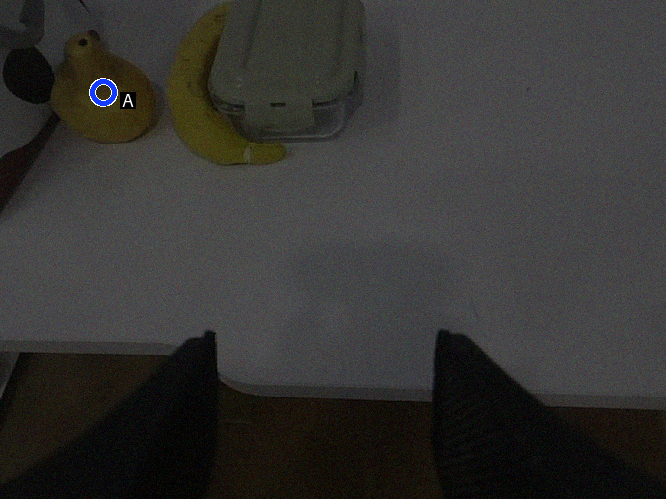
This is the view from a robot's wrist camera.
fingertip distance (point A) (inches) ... 14.6
